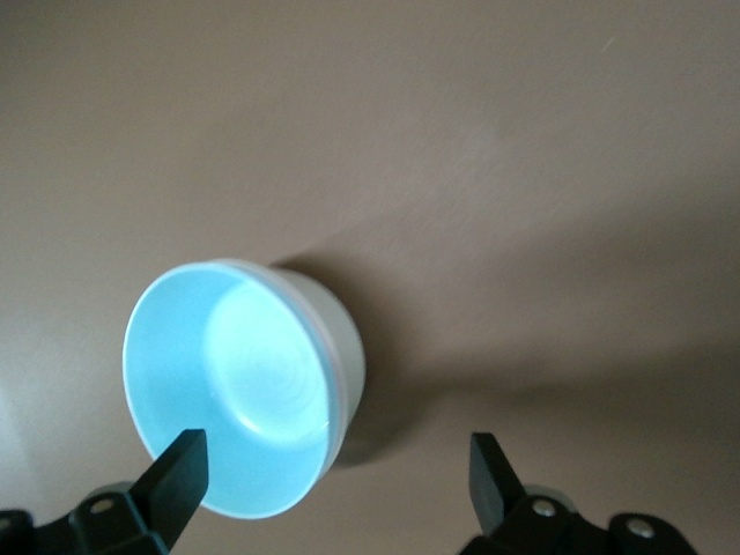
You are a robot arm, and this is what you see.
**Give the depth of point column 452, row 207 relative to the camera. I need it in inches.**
Roughly 8.3 inches

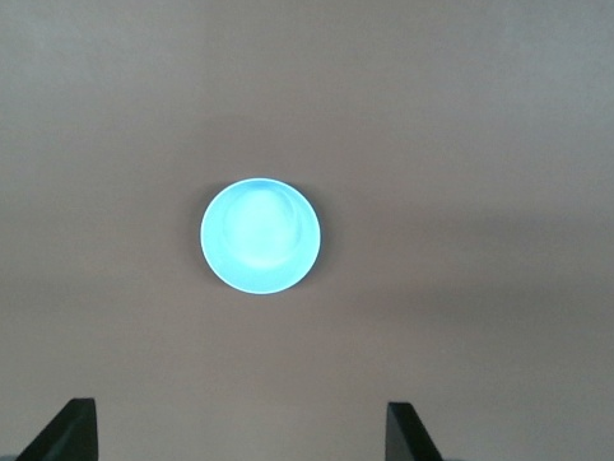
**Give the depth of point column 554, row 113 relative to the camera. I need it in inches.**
Roughly 20.4 inches

